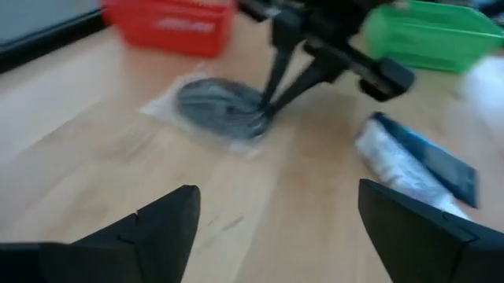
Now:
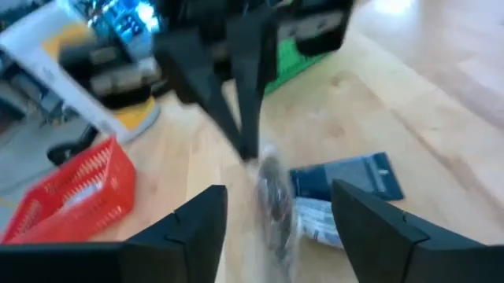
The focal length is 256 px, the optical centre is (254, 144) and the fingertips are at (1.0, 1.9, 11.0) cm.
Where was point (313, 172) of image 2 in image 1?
[416, 137]
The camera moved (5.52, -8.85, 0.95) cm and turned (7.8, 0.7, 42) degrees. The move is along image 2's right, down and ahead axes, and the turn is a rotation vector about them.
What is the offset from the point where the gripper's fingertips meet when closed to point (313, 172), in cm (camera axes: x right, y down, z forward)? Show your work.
Match in image 1: (416, 137)
Lens distortion: small
Corrected for the turn = (416, 137) rotated by (-7.8, -0.7, -42) degrees = (375, 66)
Parallax in y = 66 - 172 = -106 px
Pixels from centre = 66 - 144 = -78 px
Depth = (focal length * move down - pixels from centre * move ahead) / parallax = (256 * (-8.85) - (-78) * 0.95) / (-106) = (-2265.6 - (-74.1)) / (-106) = -2191.5 / (-106) = 20.7 cm
Right of the camera = (x - centre x) * depth / focal length = (313 - 254) * 20.7 / 256 = 4.8 cm
Down from the camera = (y - centre y) * depth / focal length = (172 - 144) * 20.7 / 256 = 2.3 cm
Offset = (right, down, depth) - fingertips = (4.8, 2.3, 20.7) - (1.0, 1.9, 11.0) = (3.8, 0.4, 9.7) cm
Between the fingers? no
